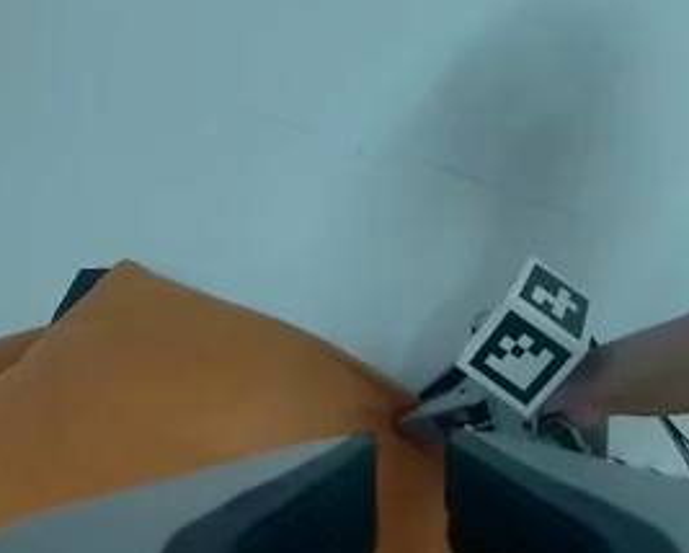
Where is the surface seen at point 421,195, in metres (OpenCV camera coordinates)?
(0.095, -0.101, 0.467)

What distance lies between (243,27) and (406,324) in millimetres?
471

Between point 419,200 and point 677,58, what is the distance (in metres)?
0.401

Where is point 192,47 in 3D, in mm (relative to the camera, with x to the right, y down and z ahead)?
(-234, -329, 510)

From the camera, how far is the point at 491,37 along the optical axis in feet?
1.345

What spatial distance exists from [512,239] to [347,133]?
0.249 m

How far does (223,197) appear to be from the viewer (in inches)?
21.01

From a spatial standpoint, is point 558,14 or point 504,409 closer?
point 504,409

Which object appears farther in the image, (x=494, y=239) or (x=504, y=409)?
(x=494, y=239)

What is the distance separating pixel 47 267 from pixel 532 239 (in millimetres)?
793

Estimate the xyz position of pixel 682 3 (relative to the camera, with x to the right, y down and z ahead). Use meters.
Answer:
(0.442, -0.362, 0.326)

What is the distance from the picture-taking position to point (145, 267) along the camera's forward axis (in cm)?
58.2

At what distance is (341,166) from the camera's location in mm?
486

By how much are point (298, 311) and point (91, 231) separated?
1.241 feet

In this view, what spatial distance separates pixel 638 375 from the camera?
221 mm

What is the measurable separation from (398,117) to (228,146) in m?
0.238

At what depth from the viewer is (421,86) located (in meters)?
0.444

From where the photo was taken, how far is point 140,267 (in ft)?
1.785

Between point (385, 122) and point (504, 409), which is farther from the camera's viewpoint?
point (385, 122)

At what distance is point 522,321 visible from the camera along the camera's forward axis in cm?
23.6

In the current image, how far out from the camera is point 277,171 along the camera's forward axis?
509 millimetres
